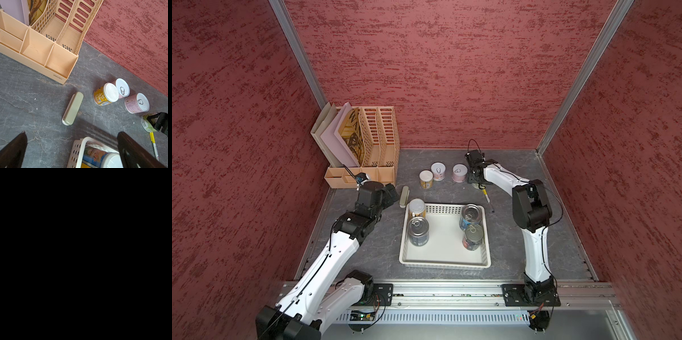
With respect to the gripper tips, the lateral displacement of the beige bar at pixel [73, 111] is 4 mm right.
The beige bar at pixel [73, 111] appears at a camera distance of 288 mm.
